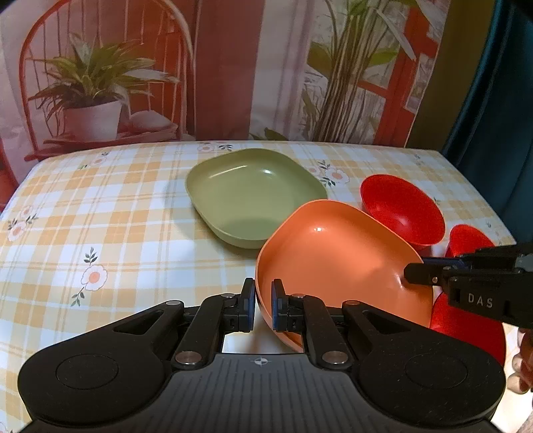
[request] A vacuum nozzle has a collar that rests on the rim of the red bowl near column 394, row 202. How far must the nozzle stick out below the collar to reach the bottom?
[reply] 4.3 centimetres.
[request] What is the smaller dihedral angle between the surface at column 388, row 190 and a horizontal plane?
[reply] 61°.
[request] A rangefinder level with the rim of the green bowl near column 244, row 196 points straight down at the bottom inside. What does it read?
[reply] 2.6 centimetres.
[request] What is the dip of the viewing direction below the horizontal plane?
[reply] 45°.
